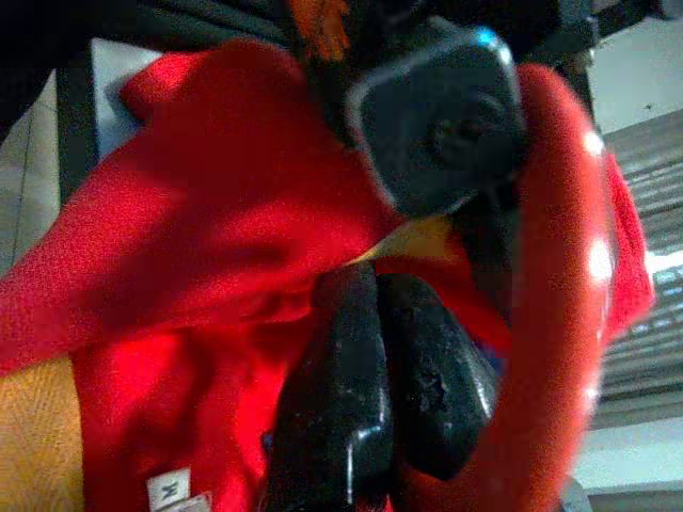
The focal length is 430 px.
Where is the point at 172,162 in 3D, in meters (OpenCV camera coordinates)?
(-0.036, -0.019, 0.092)

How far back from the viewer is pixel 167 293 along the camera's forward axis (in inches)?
3.62

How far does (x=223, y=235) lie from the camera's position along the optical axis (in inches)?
3.39

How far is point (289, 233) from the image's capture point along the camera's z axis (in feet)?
0.283

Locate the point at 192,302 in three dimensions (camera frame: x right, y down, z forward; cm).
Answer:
(-3.2, 1.1, 9.4)

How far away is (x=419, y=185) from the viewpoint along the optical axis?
0.061 m

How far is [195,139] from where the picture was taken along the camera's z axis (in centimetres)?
9.2

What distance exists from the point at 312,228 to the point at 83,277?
0.048m

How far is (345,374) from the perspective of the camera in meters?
0.057

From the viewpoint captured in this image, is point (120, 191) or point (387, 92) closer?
point (387, 92)

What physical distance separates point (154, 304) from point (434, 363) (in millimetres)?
62

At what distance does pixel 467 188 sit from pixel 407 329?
0.075ft

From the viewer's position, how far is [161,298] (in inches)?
3.63

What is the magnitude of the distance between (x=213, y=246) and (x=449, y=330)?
0.050 metres

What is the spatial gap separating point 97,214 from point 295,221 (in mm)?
41

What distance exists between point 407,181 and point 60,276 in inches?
2.84

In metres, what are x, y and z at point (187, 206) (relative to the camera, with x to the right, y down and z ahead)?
(-0.032, -0.010, 0.090)

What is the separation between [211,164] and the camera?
88mm

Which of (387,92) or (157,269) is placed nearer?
(387,92)

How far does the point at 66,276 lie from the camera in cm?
8.7

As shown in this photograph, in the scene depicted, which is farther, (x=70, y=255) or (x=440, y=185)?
(x=70, y=255)
